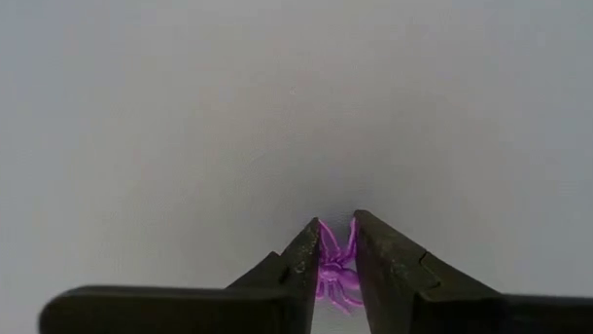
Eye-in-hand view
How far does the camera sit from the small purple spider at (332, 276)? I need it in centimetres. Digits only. 9.6
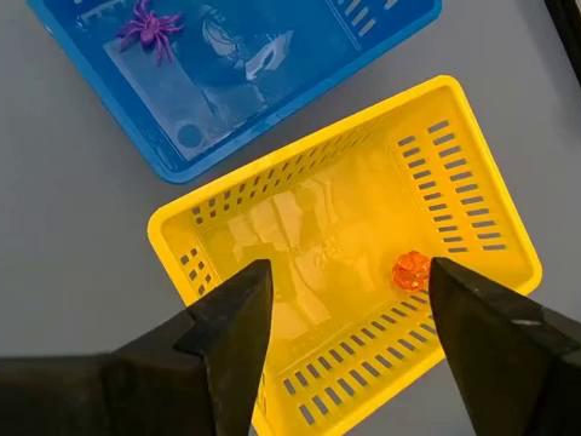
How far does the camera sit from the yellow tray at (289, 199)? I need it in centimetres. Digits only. 21.5
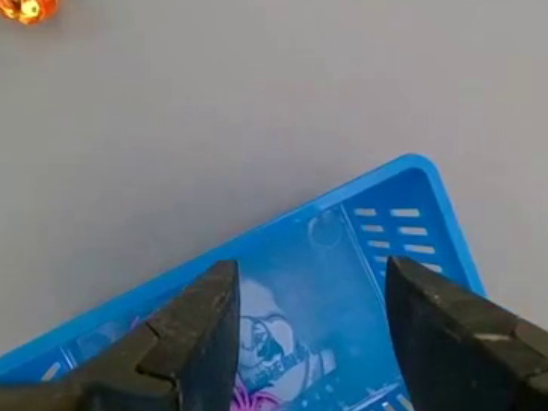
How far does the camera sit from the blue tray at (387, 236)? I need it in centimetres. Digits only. 18.6
